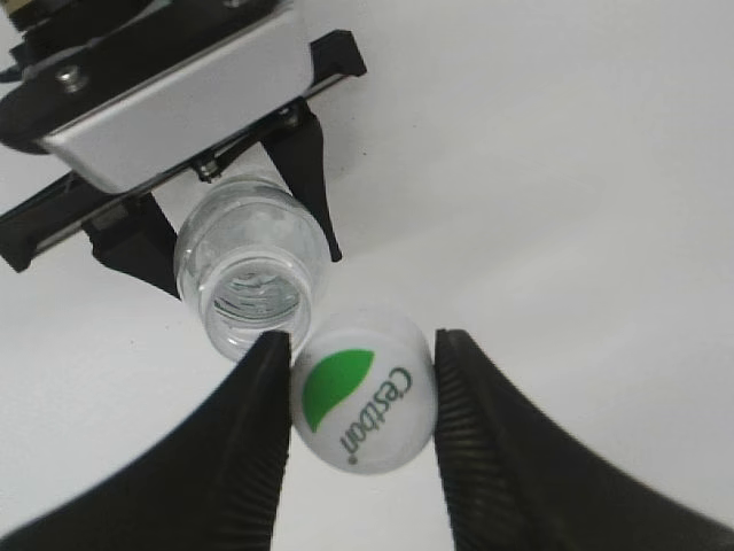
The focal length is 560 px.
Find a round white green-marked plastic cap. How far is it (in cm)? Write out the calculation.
Pixel: (361, 403)
Opposite edges: (363, 310), (363, 474)
Size in pixels = 474 - 310 = 164 px
Actual size ≈ 3.4 cm
Depth = focal length · actual size / size in pixels = 560 · 3.4 / 164 = 11.6 cm
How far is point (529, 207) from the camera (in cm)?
36.8
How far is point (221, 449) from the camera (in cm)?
7.6
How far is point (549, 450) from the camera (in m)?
0.076
